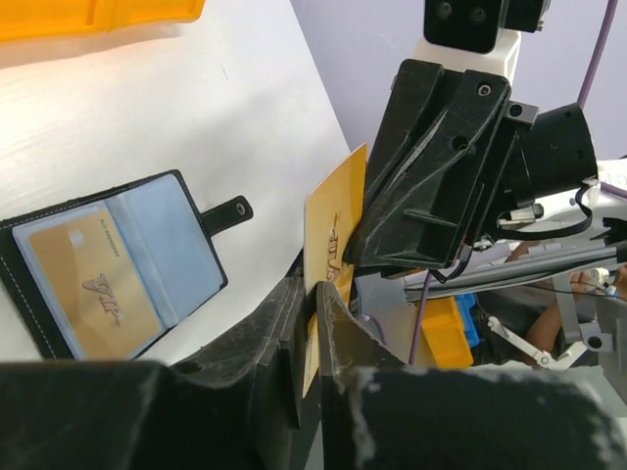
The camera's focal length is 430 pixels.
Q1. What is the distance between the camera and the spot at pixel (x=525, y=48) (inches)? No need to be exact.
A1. Looks like 26 in.

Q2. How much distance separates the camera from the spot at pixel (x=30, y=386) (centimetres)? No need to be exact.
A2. Estimated at 3 cm.

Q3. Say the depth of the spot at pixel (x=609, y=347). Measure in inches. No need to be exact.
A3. 31 in from the camera.

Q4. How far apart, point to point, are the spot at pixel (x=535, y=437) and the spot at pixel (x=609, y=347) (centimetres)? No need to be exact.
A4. approx 95 cm

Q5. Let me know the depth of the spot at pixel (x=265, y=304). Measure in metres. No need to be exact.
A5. I'd say 0.11 m.

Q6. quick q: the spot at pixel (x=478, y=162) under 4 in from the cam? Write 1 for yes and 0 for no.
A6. 0

